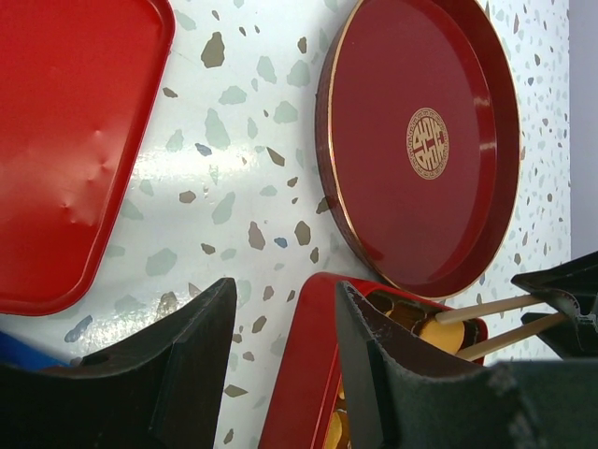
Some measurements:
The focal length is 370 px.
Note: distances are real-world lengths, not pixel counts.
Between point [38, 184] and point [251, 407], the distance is 0.194 m.
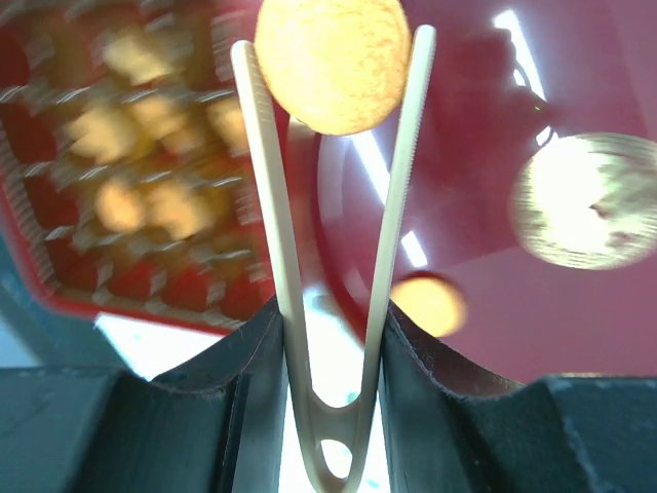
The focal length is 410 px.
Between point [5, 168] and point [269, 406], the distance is 0.247 m.
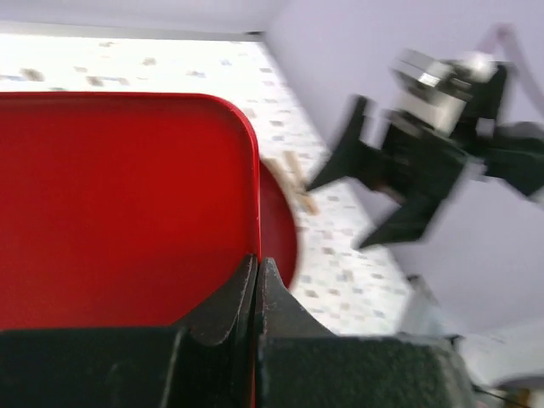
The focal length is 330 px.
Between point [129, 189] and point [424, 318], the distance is 0.867 m.
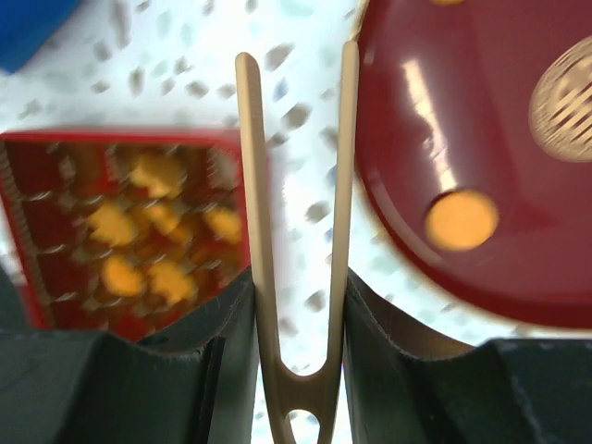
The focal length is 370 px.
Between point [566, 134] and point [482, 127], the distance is 0.050 m.
